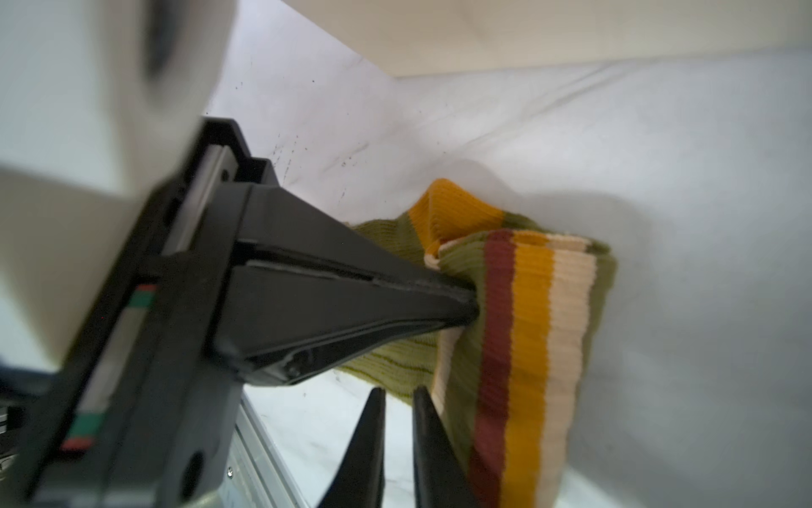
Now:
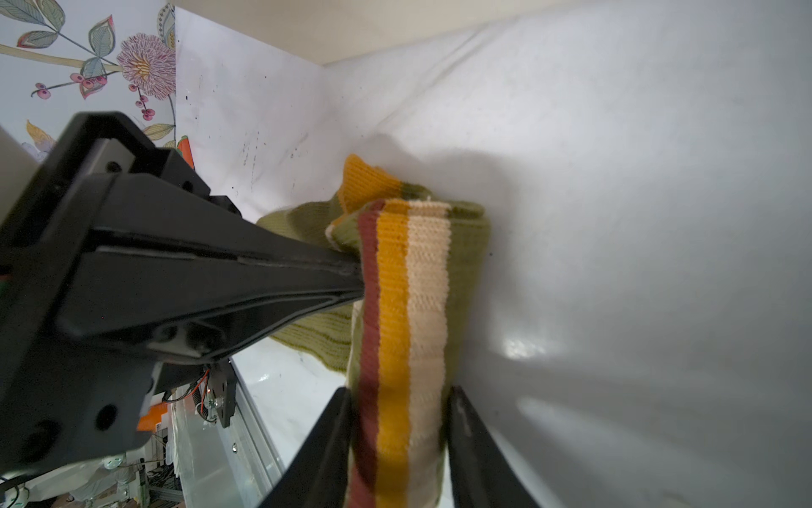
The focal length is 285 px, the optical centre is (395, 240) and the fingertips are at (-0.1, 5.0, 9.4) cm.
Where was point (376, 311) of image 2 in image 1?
[506, 341]
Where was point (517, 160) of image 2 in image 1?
[647, 198]
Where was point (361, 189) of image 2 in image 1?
[458, 214]
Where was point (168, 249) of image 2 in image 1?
[310, 266]
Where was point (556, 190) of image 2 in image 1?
[692, 231]
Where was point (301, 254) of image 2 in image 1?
[422, 278]
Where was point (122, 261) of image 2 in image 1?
[273, 277]
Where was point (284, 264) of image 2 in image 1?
[411, 288]
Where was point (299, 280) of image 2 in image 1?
[425, 306]
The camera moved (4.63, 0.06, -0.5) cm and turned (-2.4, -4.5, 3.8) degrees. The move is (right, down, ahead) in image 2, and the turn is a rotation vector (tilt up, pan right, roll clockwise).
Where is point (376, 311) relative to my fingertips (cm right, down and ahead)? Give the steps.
Match in image 1: (506, 341)
Lens distortion: small
Corrected for the turn = (506, 341) rotated by (2.4, 4.5, -3.8) degrees = (537, 323)
Shift in x = 537 - 376 = 161 px
Pixels from centre = 537 - 395 = 142 px
Depth = (focal length × move right - pixels from centre × move ahead) / shift = (285 × 4.63 - 142 × (-0.5)) / 161 = (1319.55 - (-71)) / 161 = 1390.55 / 161 = 8.6 cm
Right of the camera ≈ -0.6 cm
Down from the camera ≈ 2.0 cm
From the fingertips = (right, down, depth) - fingertips = (-0.6, 2.0, 8.6) - (-0.1, 5.0, 9.4) = (-0.5, -3.0, -0.8) cm
Would the fingertips close on that exact spot? no
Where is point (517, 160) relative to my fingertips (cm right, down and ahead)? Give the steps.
Match in image 1: (647, 198)
Lens distortion: small
Corrected for the turn = (647, 198) rotated by (2.4, 4.5, -3.8) degrees = (688, 163)
Shift in x = 688 - 517 = 171 px
Pixels from centre = 688 - 395 = 293 px
Depth = (focal length × move right - pixels from centre × move ahead) / shift = (285 × 4.63 - 293 × (-0.5)) / 171 = (1319.55 - (-146.5)) / 171 = 1466.05 / 171 = 8.6 cm
Right of the camera = (x - centre x) × depth / focal length = (517 - 395) × 8.6 / 285 = 3.7 cm
Down from the camera = (y - centre y) × depth / focal length = (160 - 240) × 8.6 / 285 = -2.4 cm
From the fingertips = (right, down, depth) - fingertips = (3.7, -2.4, 8.6) - (-0.1, 5.0, 9.4) = (3.8, -7.4, -0.8) cm
Would the fingertips close on that exact spot? no
